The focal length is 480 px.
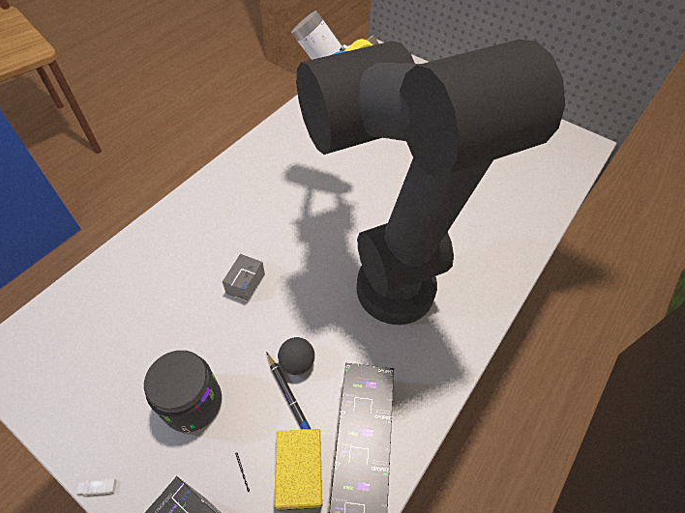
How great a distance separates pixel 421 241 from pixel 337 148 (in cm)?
17.2

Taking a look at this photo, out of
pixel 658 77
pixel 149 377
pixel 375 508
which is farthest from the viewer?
pixel 658 77

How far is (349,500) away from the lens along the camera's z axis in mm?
597

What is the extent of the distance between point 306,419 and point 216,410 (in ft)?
0.429

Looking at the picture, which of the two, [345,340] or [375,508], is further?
[345,340]

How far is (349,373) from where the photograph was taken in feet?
2.255

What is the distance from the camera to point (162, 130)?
211.5 centimetres

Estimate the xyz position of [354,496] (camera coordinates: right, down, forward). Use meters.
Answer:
(0.015, 0.294, 0.600)

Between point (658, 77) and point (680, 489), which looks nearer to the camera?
point (680, 489)

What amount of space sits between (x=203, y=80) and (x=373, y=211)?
1.738 metres

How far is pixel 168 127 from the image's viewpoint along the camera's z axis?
2131mm

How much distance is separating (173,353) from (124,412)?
143 mm

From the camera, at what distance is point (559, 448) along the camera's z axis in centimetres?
140.9

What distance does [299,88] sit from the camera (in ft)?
1.848

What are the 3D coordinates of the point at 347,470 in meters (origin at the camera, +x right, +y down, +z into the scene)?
(0.007, 0.270, 0.616)

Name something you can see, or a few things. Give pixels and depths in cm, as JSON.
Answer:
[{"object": "ball", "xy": [296, 356], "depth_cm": 71.6}, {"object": "sponge", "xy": [298, 470], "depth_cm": 65.2}, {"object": "box", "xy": [363, 449], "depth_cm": 63.0}, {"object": "plug", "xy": [97, 487], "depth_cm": 65.2}]

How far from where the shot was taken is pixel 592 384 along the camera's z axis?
1.519m

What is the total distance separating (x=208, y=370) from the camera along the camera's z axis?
0.670 m
